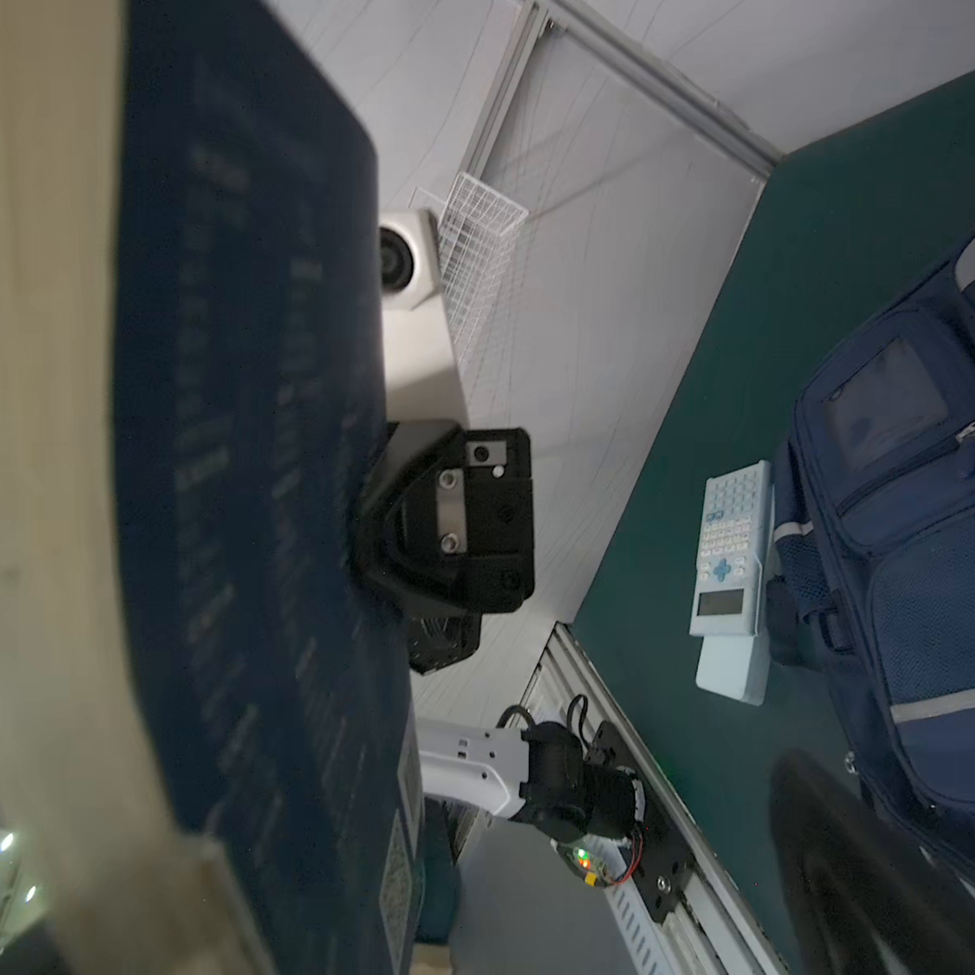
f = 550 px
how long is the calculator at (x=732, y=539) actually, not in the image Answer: approximately 155 mm
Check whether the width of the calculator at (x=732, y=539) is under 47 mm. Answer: no
